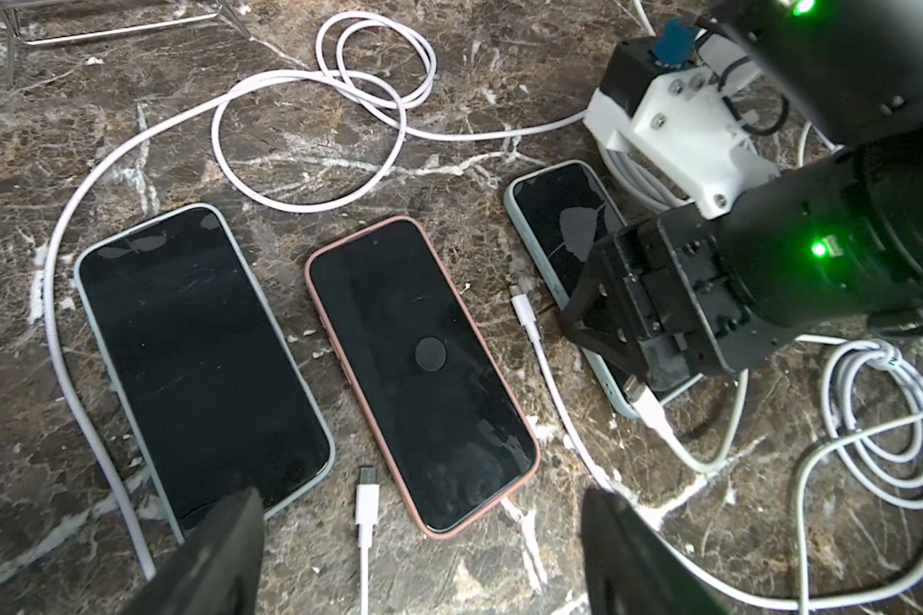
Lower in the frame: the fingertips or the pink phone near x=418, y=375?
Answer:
In the frame, the fingertips appear lower than the pink phone near x=418, y=375.
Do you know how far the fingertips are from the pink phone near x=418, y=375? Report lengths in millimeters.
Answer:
The pink phone near x=418, y=375 is 166 mm away.
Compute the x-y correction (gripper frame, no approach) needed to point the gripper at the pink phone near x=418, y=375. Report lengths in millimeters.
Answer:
The gripper should go 1 mm to the left and 91 mm down.
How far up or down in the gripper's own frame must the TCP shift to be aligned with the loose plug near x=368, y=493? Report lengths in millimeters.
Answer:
The up/down offset of the loose plug near x=368, y=493 from the tool axis, in the tool frame, is 123 mm down.
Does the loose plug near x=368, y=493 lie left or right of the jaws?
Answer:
Left, I think.
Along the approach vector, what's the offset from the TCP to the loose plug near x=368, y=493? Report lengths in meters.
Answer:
Looks like 0.096 m.
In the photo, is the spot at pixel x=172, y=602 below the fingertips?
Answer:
Yes.
